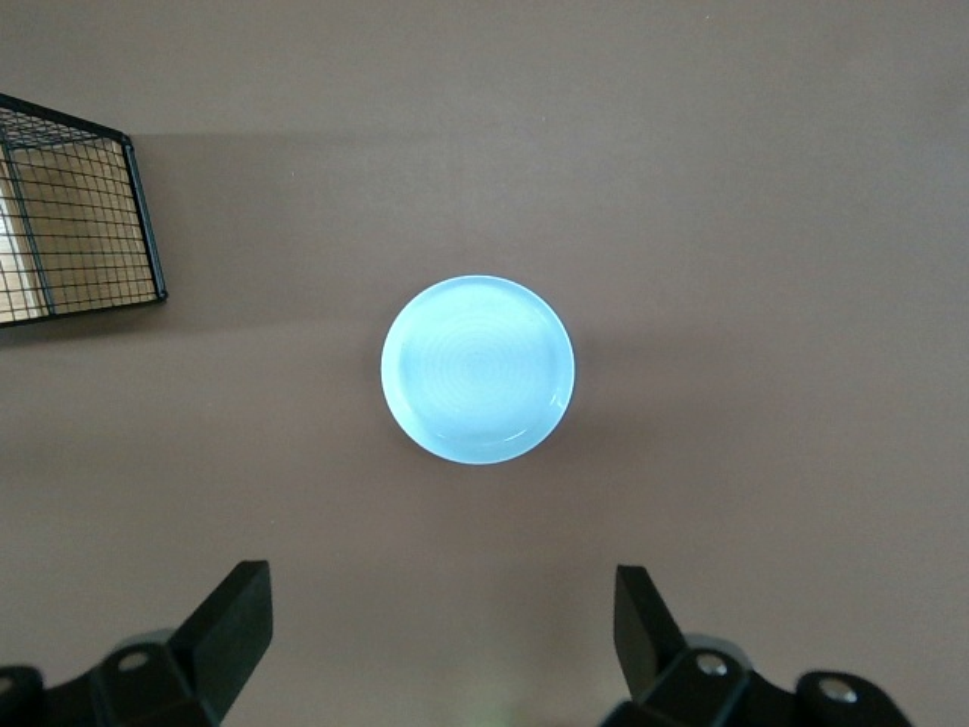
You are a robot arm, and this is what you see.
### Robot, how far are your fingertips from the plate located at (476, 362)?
Approximately 416mm.

